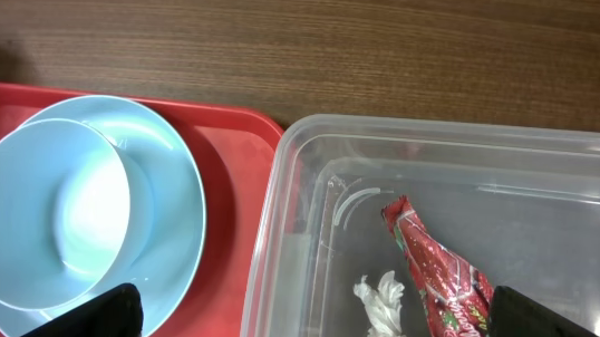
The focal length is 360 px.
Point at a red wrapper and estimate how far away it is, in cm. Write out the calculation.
Location: (455, 288)
Edge pixels: (420, 295), (480, 272)
Apparent size = √((480 - 420)² + (295 - 272)²) = 64 px
Physical size ≈ 3.8 cm
Depth = focal length × physical size / apparent size = 360 × 3.8 / 64 = 21.4 cm
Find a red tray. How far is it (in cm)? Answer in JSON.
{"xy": [232, 136], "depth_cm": 26.6}
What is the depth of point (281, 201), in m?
0.154
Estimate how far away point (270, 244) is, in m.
0.150
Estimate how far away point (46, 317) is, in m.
0.256
